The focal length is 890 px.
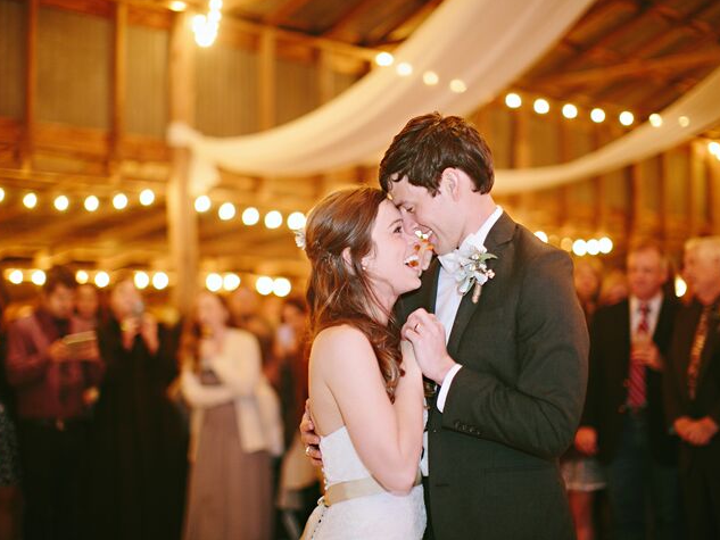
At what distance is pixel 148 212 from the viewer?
26.1 ft

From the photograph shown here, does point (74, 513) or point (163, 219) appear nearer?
point (74, 513)

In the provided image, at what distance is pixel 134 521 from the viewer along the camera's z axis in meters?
5.31

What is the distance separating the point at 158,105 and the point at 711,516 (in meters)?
5.35

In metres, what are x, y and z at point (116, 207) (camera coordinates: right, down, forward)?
(-2.02, -0.52, 7.42)

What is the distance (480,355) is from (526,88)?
8.60 meters

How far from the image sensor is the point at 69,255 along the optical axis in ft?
30.4

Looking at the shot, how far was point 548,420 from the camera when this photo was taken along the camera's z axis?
78.4 inches

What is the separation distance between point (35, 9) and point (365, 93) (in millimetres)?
3230

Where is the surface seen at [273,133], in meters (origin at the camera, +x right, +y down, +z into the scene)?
(-0.57, -0.90, 5.88)

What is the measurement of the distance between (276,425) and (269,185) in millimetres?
3241

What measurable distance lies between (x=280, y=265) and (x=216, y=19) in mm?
4448

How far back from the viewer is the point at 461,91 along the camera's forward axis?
4.73 meters

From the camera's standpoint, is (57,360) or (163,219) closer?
(57,360)

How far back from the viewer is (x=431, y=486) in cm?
218

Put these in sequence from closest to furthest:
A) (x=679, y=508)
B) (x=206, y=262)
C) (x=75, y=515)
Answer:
(x=679, y=508), (x=75, y=515), (x=206, y=262)

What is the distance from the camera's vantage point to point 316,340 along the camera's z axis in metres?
2.29

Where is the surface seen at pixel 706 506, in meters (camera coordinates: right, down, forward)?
(1.57, 1.07, 4.03)

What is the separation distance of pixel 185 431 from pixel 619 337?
2883mm

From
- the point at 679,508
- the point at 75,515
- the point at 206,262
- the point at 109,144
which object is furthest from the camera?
the point at 206,262

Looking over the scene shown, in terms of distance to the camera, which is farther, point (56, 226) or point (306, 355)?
point (56, 226)

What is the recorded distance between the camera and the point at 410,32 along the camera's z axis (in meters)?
8.81

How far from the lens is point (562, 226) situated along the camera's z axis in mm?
10778
